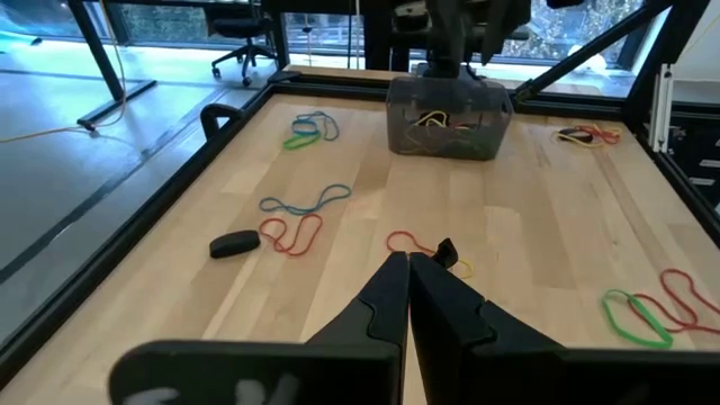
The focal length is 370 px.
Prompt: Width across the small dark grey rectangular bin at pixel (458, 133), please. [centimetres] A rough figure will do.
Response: 18

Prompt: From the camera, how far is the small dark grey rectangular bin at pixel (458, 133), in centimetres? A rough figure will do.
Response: 56

